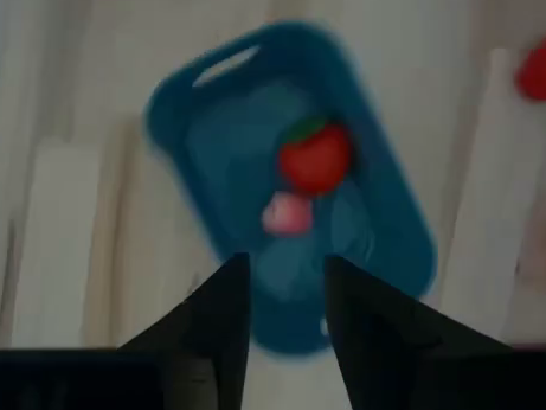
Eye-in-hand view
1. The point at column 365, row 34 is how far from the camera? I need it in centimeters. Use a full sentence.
The estimated depth of the point at column 365, row 34 from the camera is 24.1 centimeters.
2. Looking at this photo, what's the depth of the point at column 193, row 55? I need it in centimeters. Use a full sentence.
From the viewpoint of this photo, the point at column 193, row 55 is 23.4 centimeters away.
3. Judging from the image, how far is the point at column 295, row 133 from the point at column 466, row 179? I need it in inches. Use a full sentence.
Measured in 3D, the distance from the point at column 295, row 133 to the point at column 466, row 179 is 4.7 inches.
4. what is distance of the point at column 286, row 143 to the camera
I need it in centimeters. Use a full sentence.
Relative to the camera, the point at column 286, row 143 sits at a depth of 21.8 centimeters.
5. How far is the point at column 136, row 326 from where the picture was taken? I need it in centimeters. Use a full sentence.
Seen from the camera, the point at column 136, row 326 lies at a depth of 24.6 centimeters.
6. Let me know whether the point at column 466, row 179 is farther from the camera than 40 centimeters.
no
